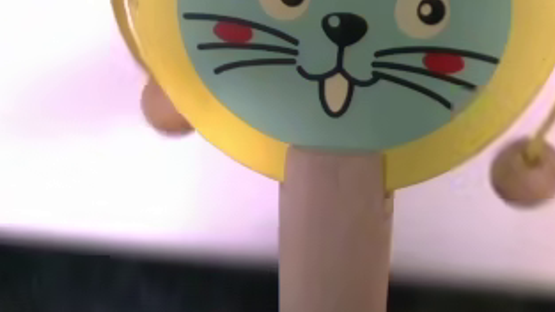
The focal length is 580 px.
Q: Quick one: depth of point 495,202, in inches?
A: 5.7in
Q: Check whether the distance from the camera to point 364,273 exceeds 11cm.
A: no
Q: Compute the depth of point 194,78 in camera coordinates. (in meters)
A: 0.085m
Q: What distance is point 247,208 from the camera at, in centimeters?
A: 14.3cm
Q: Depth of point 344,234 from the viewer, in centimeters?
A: 8.1cm
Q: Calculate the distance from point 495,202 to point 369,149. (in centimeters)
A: 7.7cm
